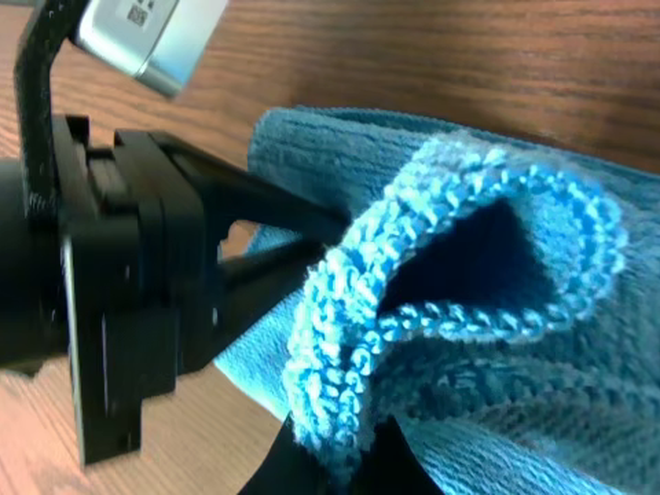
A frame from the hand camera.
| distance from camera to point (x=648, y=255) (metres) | 0.114 |
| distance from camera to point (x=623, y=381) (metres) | 0.115 |
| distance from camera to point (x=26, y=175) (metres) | 0.095 |
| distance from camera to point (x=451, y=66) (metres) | 0.164 |
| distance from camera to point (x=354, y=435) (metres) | 0.066 |
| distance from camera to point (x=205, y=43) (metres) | 0.097 |
